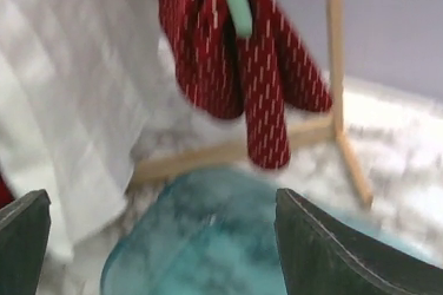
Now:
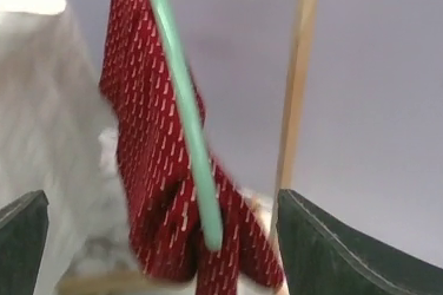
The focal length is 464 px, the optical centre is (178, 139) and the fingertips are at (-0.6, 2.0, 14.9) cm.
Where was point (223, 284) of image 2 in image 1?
[265, 94]
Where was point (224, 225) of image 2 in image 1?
[253, 17]
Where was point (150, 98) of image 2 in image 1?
out of view
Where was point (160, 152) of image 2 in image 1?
out of view
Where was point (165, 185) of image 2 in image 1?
out of view
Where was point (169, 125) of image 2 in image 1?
out of view
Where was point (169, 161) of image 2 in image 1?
out of view
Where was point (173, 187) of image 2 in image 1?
out of view
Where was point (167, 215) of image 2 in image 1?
[199, 17]
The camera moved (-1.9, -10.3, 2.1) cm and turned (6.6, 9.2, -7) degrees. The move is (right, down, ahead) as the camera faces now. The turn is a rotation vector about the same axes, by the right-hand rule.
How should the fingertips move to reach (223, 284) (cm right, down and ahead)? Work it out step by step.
In image 1: (265, 94)
Lens distortion: small
With the camera's turn undone = (265, 94) rotated by (-6.6, -9.2, 7) degrees = (191, 154)
Shift in y = 154 - 284 = -130 px
Pixels from centre = 154 - 139 = 15 px
Depth = (focal length · move down - pixels from centre · move ahead) / shift = (464 · (-10.3) - 15 · 2.1) / (-130) = (-4779.2 - 31.5) / (-130) = -4810.7 / (-130) = 37.0 cm
Right of the camera = (x - centre x) · depth / focal length = (223 - 178) · 37.0 / 464 = 3.6 cm
Down from the camera = (y - centre y) · depth / focal length = (284 - 139) · 37.0 / 464 = 11.6 cm
Offset = (right, down, depth) - fingertips = (3.6, 11.6, 37.0) - (-0.6, 2.0, 14.9) = (4.2, 9.6, 22.1) cm
Between the fingers? no
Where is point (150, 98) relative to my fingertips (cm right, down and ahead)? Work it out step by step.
In image 1: out of view, so can't triangulate
Depth ≈ 38.5 cm
Right of the camera = (x - centre x) · depth / focal length = (150 - 178) · 38.5 / 464 = -2.3 cm
Down from the camera = (y - centre y) · depth / focal length = (98 - 139) · 38.5 / 464 = -3.4 cm
Offset = (right, down, depth) - fingertips = (-2.3, -3.4, 38.5) - (-0.6, 2.0, 14.9) = (-1.7, -5.4, 23.6) cm
Between the fingers? no
